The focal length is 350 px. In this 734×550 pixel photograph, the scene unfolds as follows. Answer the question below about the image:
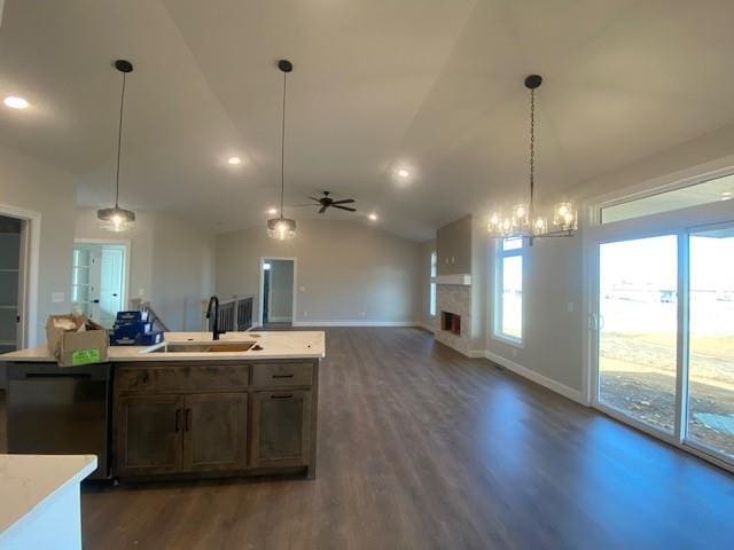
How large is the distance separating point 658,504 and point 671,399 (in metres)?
1.41

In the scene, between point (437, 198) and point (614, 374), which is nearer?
point (614, 374)

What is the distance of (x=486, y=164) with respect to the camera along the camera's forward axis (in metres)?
4.39

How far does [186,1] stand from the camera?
7.84ft

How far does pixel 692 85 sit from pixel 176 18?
3685 mm

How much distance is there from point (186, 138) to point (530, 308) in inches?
204

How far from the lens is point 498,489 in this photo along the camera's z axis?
235cm

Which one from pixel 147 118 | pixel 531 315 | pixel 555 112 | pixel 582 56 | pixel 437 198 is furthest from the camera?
pixel 437 198

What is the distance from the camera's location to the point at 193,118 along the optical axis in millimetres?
3920

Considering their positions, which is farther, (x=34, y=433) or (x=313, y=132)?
(x=313, y=132)

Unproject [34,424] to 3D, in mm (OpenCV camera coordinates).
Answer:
(-2091, 943, 2182)

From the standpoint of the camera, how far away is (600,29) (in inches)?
88.0

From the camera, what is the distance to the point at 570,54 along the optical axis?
2490 millimetres

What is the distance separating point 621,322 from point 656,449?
1252mm

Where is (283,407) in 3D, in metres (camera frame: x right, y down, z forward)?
(-0.57, 0.91, 2.39)

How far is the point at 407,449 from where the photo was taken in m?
2.90

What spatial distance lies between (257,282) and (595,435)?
8808 millimetres

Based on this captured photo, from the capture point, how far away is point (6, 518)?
686mm

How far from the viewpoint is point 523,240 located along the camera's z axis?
5102mm

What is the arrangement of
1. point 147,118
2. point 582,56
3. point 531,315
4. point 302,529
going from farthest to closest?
point 531,315, point 147,118, point 582,56, point 302,529

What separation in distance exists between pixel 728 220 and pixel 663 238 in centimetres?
57

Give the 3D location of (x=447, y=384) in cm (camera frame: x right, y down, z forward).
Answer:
(110, 149, 471)
